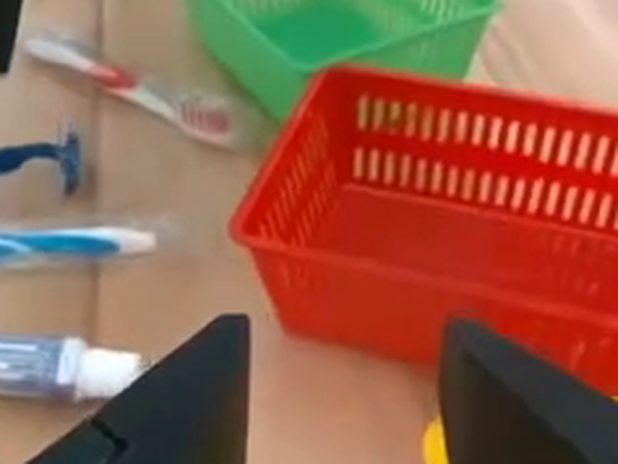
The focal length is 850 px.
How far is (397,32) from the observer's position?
45.6 cm

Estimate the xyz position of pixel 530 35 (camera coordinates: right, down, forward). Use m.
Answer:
(0.124, -0.111, 0.478)

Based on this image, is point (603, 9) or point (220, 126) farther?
point (603, 9)

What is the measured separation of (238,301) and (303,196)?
4.9 cm

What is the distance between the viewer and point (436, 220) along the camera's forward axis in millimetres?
358

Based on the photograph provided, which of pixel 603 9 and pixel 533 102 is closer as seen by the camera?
pixel 533 102

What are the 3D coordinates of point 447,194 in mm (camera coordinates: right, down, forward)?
(58, -16, 361)

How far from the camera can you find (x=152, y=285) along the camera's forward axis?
0.342 metres

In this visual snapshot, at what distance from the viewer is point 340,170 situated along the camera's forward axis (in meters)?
0.362

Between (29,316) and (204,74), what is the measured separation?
0.584ft

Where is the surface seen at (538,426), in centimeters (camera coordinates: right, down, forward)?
(2.1, 1.8, 7.9)

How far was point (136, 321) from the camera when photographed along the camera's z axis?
328mm

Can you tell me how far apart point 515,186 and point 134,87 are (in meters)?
0.200

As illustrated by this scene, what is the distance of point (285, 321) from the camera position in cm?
31.4

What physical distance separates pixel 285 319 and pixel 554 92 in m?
0.210

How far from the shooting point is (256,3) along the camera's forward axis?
1.591ft

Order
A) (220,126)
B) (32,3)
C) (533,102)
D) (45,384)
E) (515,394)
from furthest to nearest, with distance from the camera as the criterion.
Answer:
(32,3)
(220,126)
(533,102)
(45,384)
(515,394)

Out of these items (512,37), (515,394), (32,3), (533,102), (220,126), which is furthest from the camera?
(32,3)

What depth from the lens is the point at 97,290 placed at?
0.340m

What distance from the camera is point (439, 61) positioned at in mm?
390

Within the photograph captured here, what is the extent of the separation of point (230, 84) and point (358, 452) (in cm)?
22.7

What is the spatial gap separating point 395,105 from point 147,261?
121mm

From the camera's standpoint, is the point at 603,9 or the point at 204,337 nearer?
the point at 204,337
